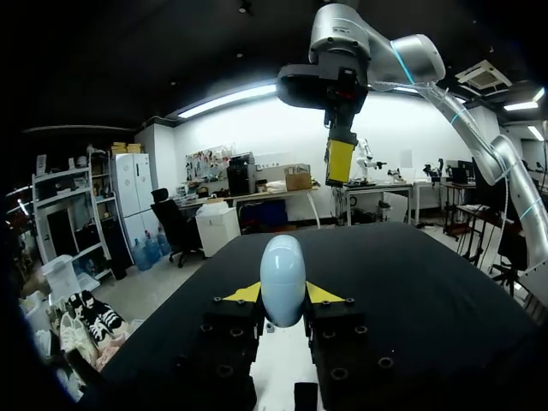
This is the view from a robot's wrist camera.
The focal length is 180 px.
Query: Depth reading at the surface at 360,187? No need to be exact. Don't use digits.
Result: two hundred six centimetres
Query: Depth reading at the surface at 197,292? No need to be exact. Don't use digits.
Result: thirty-four centimetres
Query: Depth reading at the case located at 282,277? No need to be exact. Don't use digits.
Result: eight centimetres
